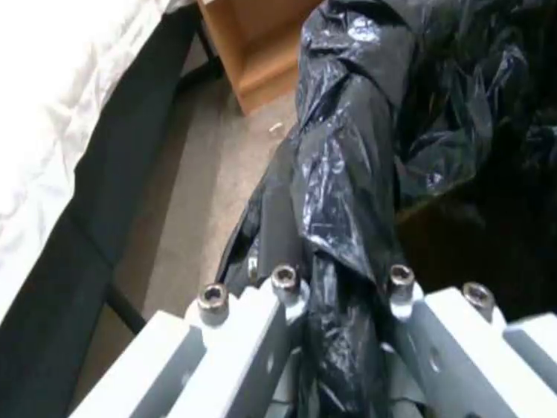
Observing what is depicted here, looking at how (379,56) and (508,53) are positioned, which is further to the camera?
(508,53)

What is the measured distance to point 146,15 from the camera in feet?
2.46

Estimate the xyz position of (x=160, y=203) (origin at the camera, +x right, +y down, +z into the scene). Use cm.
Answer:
(-33.8, -1.3, 104.3)

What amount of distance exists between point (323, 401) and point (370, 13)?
0.10m

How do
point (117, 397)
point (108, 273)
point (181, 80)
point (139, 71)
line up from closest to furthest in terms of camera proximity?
point (117, 397)
point (108, 273)
point (139, 71)
point (181, 80)

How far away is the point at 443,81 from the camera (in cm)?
15.2

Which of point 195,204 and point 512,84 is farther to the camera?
point 195,204

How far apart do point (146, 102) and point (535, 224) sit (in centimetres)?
74.1

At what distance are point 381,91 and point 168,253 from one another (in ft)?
2.75

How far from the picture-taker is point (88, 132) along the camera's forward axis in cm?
52.9

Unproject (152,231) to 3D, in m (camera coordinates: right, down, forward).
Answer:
(-0.339, 0.045, 0.981)

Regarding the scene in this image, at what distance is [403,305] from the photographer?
9.3cm

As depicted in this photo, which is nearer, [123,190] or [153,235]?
[123,190]

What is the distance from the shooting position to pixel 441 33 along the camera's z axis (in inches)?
5.28

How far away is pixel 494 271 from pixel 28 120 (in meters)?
0.47

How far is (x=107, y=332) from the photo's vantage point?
31.27 inches

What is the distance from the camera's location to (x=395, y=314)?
0.302 ft

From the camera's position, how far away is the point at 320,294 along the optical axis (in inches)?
3.63

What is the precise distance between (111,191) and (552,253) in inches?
23.19

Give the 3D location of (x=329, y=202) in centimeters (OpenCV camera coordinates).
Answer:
(1.4, -0.1, 9.9)

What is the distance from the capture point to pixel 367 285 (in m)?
0.09

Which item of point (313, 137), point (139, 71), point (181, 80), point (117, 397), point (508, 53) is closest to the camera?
point (117, 397)

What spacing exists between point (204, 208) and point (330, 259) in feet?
2.84
